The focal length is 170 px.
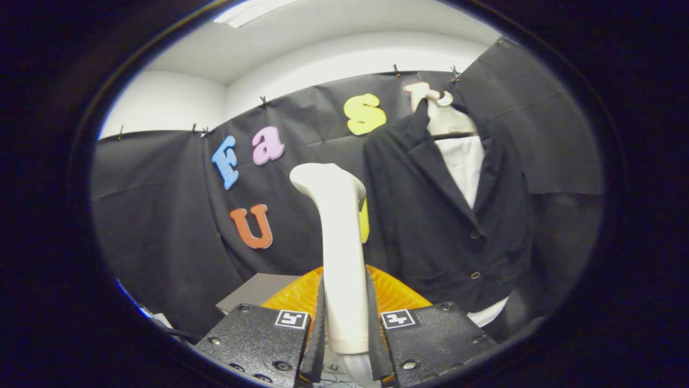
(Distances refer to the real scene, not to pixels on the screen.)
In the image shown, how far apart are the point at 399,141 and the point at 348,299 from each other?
33.3 cm

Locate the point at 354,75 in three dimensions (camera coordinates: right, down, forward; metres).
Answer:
(0.028, -0.779, 0.731)

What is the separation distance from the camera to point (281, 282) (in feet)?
1.754

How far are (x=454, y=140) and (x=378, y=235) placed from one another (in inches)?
11.74

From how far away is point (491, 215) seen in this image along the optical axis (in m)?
0.274

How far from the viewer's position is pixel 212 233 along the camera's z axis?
0.845m

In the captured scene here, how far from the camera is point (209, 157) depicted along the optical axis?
0.867 meters

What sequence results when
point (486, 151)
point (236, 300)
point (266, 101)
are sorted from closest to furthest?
point (486, 151), point (236, 300), point (266, 101)

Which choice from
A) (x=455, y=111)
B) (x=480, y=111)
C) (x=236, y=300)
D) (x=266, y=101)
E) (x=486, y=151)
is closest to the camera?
(x=486, y=151)

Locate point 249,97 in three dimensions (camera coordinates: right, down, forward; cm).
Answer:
(-66.7, -75.9, 81.9)

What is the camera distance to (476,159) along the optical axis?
294 mm

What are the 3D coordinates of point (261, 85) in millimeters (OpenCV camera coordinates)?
(-589, -851, 802)

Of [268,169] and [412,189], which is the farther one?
[268,169]

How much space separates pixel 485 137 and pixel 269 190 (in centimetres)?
91.9

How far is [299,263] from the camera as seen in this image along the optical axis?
0.869 metres

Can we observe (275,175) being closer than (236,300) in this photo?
No

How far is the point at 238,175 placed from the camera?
85.2 centimetres

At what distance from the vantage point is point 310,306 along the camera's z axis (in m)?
0.076

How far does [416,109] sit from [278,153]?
2.287 feet

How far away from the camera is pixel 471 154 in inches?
11.72

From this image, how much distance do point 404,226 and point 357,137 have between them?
593 millimetres
